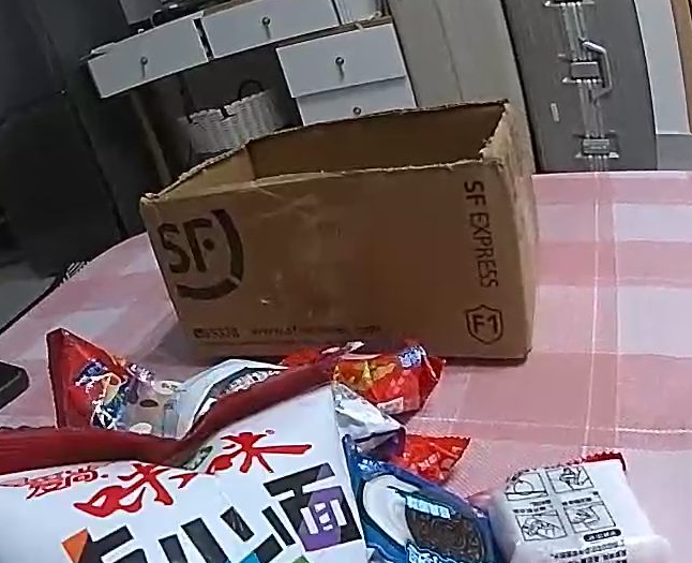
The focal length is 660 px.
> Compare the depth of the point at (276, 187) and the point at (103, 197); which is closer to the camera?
The point at (276, 187).
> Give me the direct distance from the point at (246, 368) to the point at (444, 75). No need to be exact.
2.1 meters.
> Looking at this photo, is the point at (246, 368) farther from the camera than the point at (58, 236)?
No.
